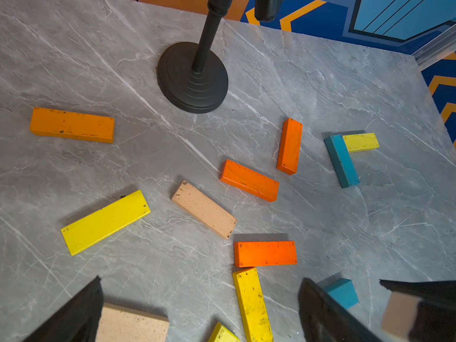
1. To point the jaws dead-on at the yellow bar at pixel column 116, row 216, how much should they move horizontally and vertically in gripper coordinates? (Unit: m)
To center the yellow bar at pixel column 116, row 216 on the tool axis, the gripper moves 0.098 m to the left and 0.054 m down.
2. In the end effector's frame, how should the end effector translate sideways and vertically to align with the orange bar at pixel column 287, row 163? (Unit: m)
Aligning the claw with the orange bar at pixel column 287, row 163 in the end effector's frame takes 0.135 m to the right and 0.040 m down.
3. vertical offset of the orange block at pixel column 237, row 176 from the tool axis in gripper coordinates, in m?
The up/down offset of the orange block at pixel column 237, row 176 from the tool axis, in the gripper frame, is 0.043 m down.
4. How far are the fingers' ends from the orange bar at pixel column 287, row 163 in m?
It measures 0.272 m.
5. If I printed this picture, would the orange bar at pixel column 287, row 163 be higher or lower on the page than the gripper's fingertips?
The orange bar at pixel column 287, row 163 is higher in the picture.
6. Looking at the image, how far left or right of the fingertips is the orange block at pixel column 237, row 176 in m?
For the orange block at pixel column 237, row 176: 0.050 m to the right.
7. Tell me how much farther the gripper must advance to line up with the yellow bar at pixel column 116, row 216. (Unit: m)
The yellow bar at pixel column 116, row 216 is 0.123 m ahead.
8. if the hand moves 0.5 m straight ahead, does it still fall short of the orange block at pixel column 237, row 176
no
